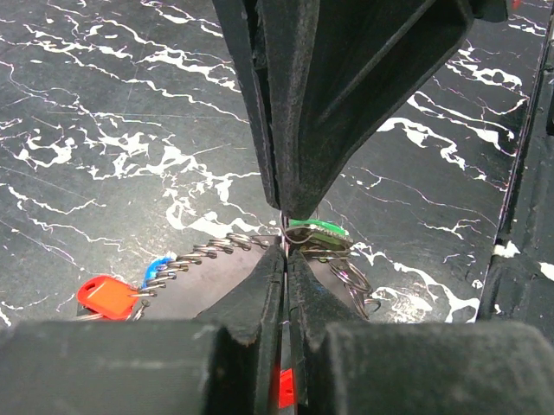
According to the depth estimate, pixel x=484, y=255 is 25.0 cm from the camera.
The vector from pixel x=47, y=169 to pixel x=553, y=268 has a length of 37.0 cm.
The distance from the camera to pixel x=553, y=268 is 24.8 cm.
